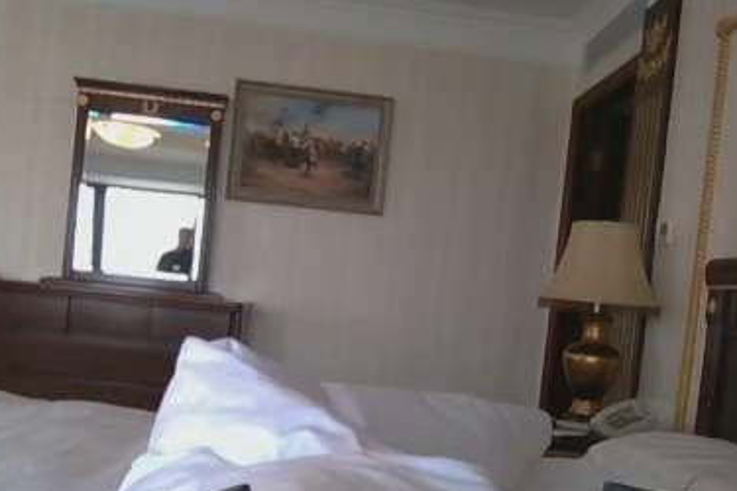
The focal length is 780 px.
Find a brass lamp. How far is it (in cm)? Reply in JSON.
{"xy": [600, 272], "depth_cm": 266.2}
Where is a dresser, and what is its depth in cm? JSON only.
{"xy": [71, 340], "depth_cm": 336.8}
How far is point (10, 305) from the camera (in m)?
3.342
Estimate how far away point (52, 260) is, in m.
3.795
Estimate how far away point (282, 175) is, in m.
3.880
